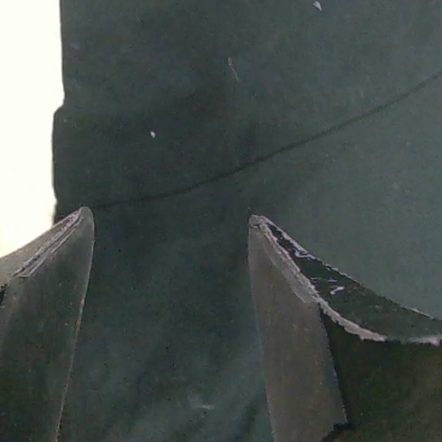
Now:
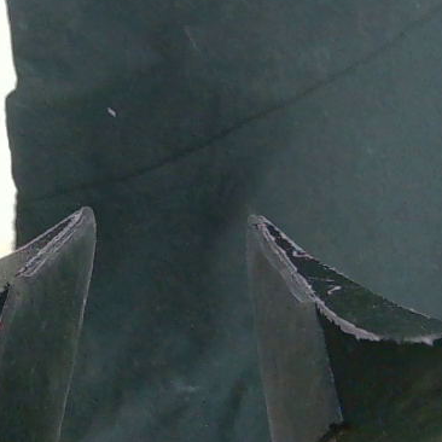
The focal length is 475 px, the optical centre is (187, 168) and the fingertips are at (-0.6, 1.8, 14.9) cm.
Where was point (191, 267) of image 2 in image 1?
[215, 288]
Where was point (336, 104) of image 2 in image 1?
[366, 140]
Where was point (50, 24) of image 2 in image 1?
[100, 46]
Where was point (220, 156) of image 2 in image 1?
[251, 182]
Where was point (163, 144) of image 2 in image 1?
[199, 167]
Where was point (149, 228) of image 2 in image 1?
[178, 248]
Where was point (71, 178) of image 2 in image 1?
[110, 194]
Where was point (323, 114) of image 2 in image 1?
[353, 148]
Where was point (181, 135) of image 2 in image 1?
[216, 160]
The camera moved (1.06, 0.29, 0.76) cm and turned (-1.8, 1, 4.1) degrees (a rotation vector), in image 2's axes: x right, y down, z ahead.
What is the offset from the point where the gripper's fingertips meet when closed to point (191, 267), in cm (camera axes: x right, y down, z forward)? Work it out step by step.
Same point in image 1: (215, 288)
Lens distortion: small
With the camera's turn undone = (215, 288) rotated by (1.8, -1, -4.1) degrees = (214, 270)
Shift in x = 214 − 191 = 23 px
Pixels from centre = 214 − 187 = 27 px
Depth = (focal length × move right − pixels from centre × move ahead) ÷ shift = (475 × 1.06 − 27 × 0.76) ÷ 23 = (503.5 − 20.52) ÷ 23 = 482.98 ÷ 23 = 21.0 cm
Right of the camera = (x − centre x) × depth ÷ focal length = (191 − 187) × 21.0 ÷ 475 = 0.2 cm
Down from the camera = (y − centre y) × depth ÷ focal length = (267 − 168) × 21.0 ÷ 475 = 4.4 cm
From the fingertips = (right, down, depth) − fingertips = (0.2, 4.4, 21.0) − (-0.6, 1.8, 14.9) = (0.8, 2.6, 6.1) cm
Is that point where the fingertips would close? no
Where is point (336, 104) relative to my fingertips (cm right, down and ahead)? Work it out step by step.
Same point in image 1: (366, 140)
Lens distortion: small
With the camera's turn undone = (366, 140) rotated by (1.8, -1, -4.1) degrees = (354, 113)
Shift in x = 354 − 336 = 18 px
Pixels from centre = 354 − 187 = 167 px
Depth = (focal length × move right − pixels from centre × move ahead) ÷ shift = (475 × 1.06 − 167 × 0.76) ÷ 18 = (503.5 − 126.92) ÷ 18 = 376.58 ÷ 18 = 20.9 cm
Right of the camera = (x − centre x) × depth ÷ focal length = (336 − 187) × 20.9 ÷ 475 = 6.6 cm
Down from the camera = (y − centre y) × depth ÷ focal length = (104 − 168) × 20.9 ÷ 475 = -2.8 cm
From the fingertips = (right, down, depth) − fingertips = (6.6, -2.8, 20.9) − (-0.6, 1.8, 14.9) = (7.2, -4.6, 6.0) cm
Is that point where the fingertips would close? no
